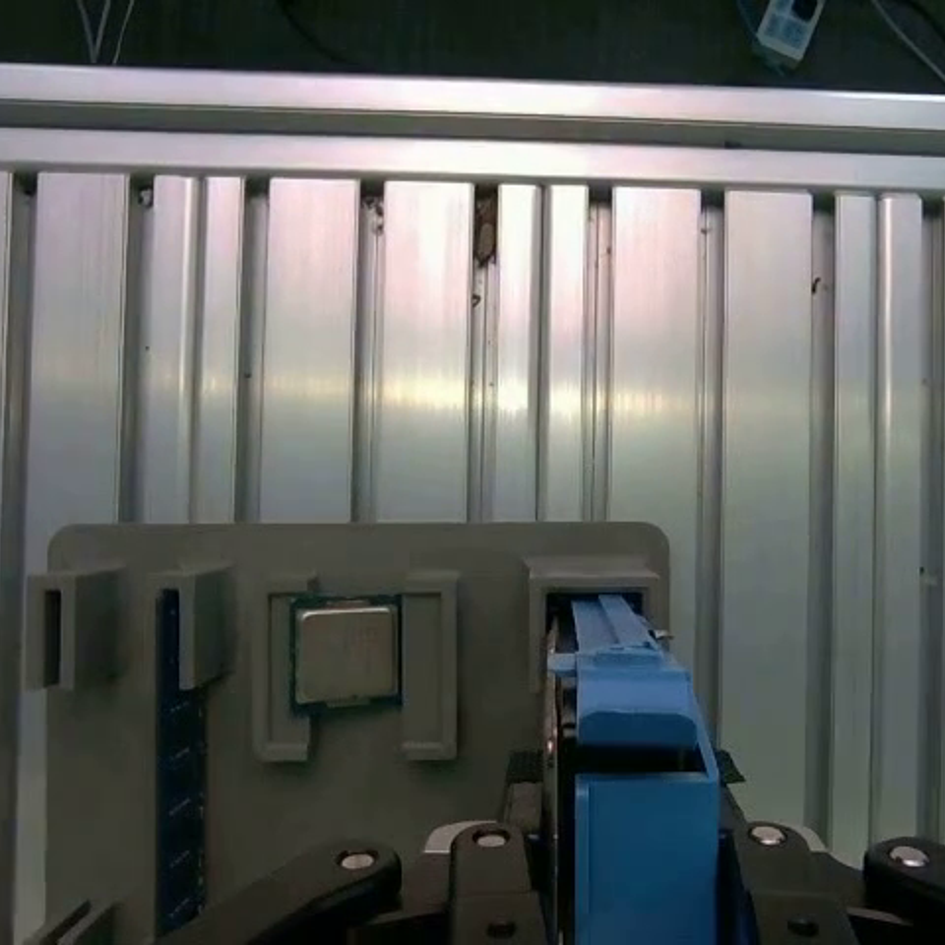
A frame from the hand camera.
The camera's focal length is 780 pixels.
- Taking horizontal pixel position as a number rising toward the right, does the small silver chip at (345, 638) score higher than the blue bracket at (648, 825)?
= no
- To get the blue bracket centred in the shot as soon as possible, should the camera turn left or right?
= right
- In 'the blue bracket is ___ the camera than the small silver chip at (345, 638)', which phrase, farther from or closer to, would make the sentence wrong?
= farther from
